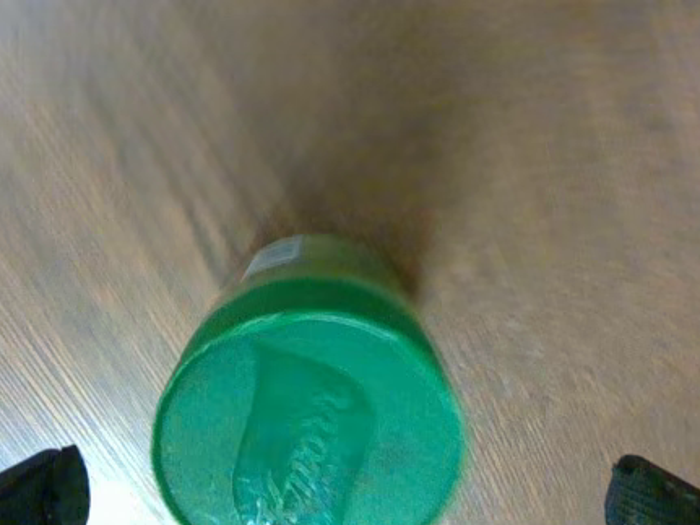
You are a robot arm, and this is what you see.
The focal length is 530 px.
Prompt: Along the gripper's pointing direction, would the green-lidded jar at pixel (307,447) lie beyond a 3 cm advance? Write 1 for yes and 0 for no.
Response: 0

